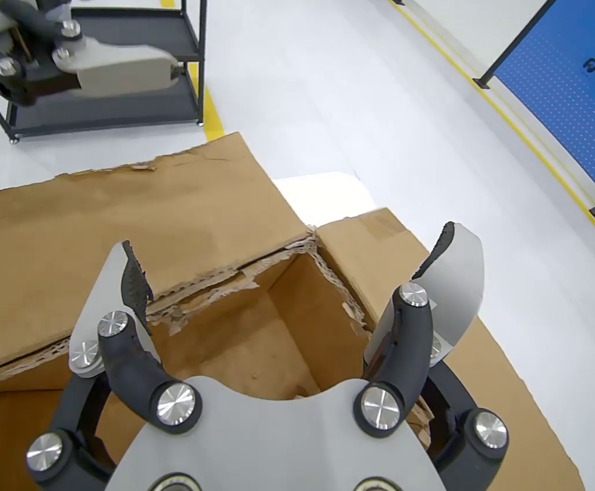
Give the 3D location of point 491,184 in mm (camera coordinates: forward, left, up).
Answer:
(1697, -1202, 369)

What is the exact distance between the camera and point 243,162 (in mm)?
244

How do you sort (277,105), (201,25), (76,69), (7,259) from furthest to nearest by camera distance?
(277,105)
(201,25)
(7,259)
(76,69)

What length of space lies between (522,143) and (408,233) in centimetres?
252.9

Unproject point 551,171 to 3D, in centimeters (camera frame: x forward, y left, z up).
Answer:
(198.3, -190.0, 53.7)

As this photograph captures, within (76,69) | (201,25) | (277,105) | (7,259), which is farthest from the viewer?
(277,105)

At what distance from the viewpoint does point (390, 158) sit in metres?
1.53

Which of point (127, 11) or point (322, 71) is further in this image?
point (322, 71)

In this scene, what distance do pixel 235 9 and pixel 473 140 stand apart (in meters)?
1.90

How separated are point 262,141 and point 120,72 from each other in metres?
1.28

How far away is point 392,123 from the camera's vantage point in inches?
66.11

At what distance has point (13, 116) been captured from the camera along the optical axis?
956 mm

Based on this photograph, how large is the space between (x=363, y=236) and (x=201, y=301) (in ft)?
0.44

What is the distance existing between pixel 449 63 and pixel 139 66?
3.04 meters

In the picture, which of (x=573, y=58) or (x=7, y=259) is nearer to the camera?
(x=7, y=259)

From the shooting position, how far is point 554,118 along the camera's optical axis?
2.00 m

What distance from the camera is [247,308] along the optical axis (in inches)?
12.97

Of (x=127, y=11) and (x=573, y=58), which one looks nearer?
(x=127, y=11)

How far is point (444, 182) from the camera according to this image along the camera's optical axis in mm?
1570

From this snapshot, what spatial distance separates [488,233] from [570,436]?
94.5cm

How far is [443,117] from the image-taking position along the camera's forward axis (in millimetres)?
1871

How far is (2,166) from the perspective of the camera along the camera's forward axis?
3.096 feet

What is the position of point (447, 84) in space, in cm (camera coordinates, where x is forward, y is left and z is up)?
(211.6, -120.4, 129.1)
